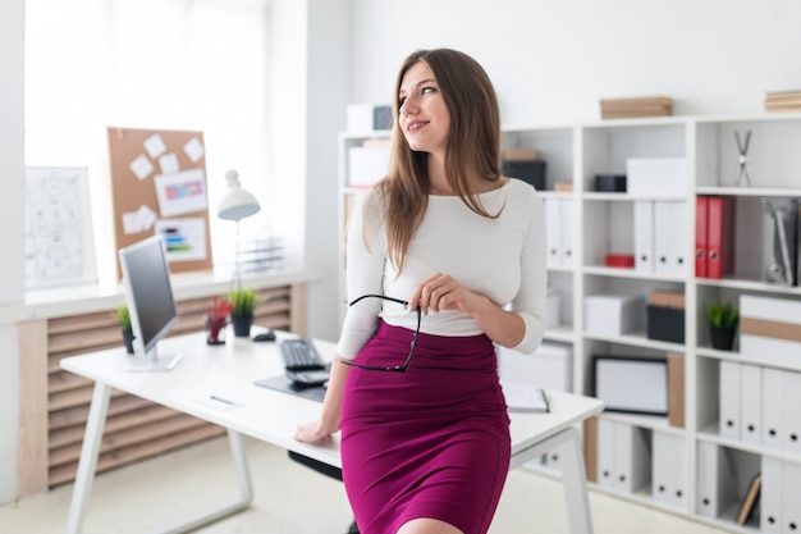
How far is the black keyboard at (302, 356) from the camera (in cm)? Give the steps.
Edges: (279, 342), (325, 368)
Real size ~ 17.9 cm
Apparent size = sqrt((325 - 279)**2 + (368 - 342)**2) = 53 px
Focal length ~ 790 px
Depth = focal length * real size / apparent size = 790 * 17.9 / 53 = 266.8 cm
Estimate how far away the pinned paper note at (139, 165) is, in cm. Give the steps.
Edges: (134, 158), (148, 175)
Real size ~ 10.5 cm
Apparent size = sqrt((148 - 134)**2 + (175 - 158)**2) = 22 px
Depth = focal length * real size / apparent size = 790 * 10.5 / 22 = 377.0 cm
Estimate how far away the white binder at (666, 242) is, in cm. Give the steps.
Edges: (667, 201), (667, 274)
Real size ~ 29.1 cm
Apparent size = 274 - 201 = 73 px
Depth = focal length * real size / apparent size = 790 * 29.1 / 73 = 314.9 cm
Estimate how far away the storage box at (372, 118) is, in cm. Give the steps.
Edges: (346, 118), (393, 118)
Real size ~ 23.9 cm
Apparent size = 393 - 346 = 47 px
Depth = focal length * real size / apparent size = 790 * 23.9 / 47 = 401.7 cm
